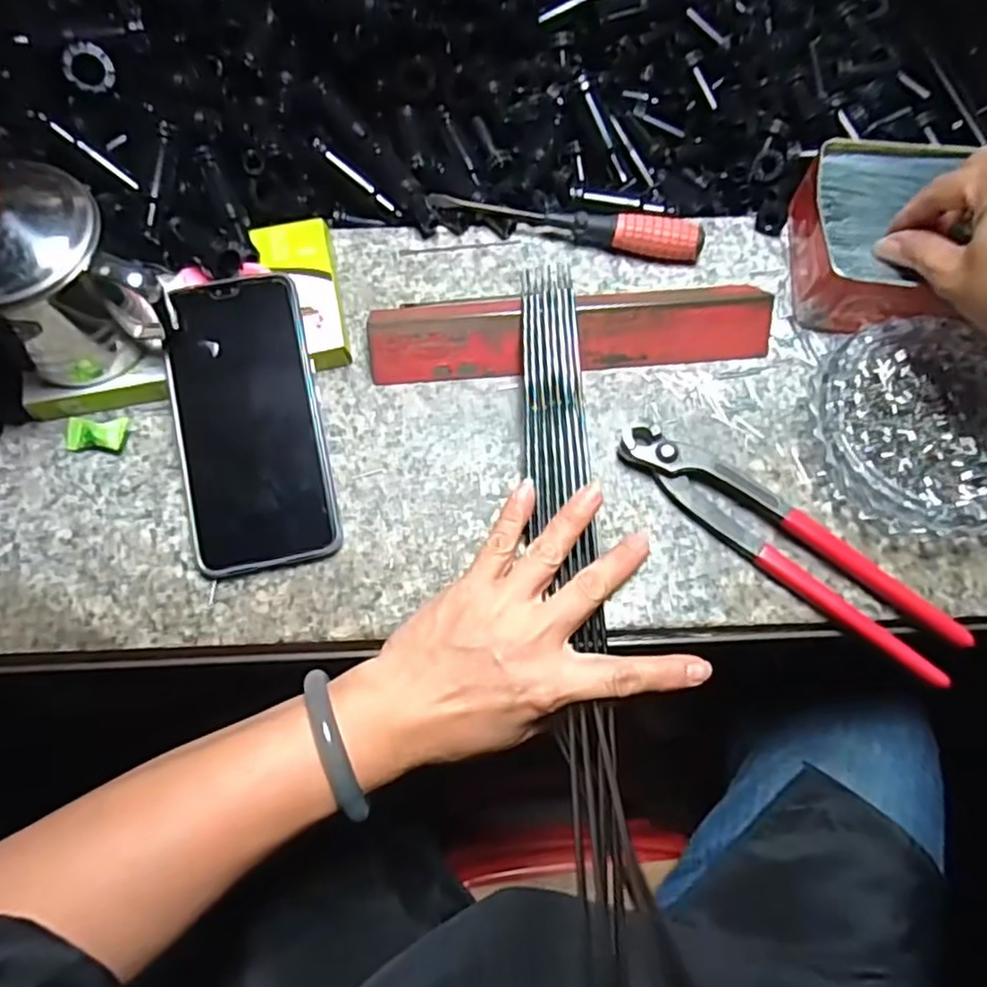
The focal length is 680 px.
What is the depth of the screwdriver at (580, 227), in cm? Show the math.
Opposite edges: (432, 206), (704, 243)
True size across the line of sight ≈ 17.0 cm
Size in pixels = √((704 − 432)² + (243 − 206)²) = 275 px
Depth = focal length × true size / size in pixels = 680 × 17.0 / 275 = 42.0 cm
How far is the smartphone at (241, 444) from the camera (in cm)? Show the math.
Opposite edges: (223, 280), (271, 569)
True size across the line of sight ≈ 15.7 cm
Size in pixels = √((271 − 223)² + (569 − 280)²) = 293 px
Depth = focal length × true size / size in pixels = 680 × 15.7 / 293 = 36.4 cm
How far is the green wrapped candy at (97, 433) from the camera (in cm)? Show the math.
Opposite edges: (65, 435), (128, 435)
True size across the line of sight ≈ 3.5 cm
Size in pixels = 128 − 65 = 63 px
Depth = focal length × true size / size in pixels = 680 × 3.5 / 63 = 37.8 cm
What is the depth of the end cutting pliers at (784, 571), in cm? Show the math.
Opposite edges: (617, 448), (950, 680)
True size across the line of sight ≈ 21.4 cm
Size in pixels = √((950 − 617)² + (680 − 448)²) = 406 px
Depth = focal length × true size / size in pixels = 680 × 21.4 / 406 = 35.8 cm
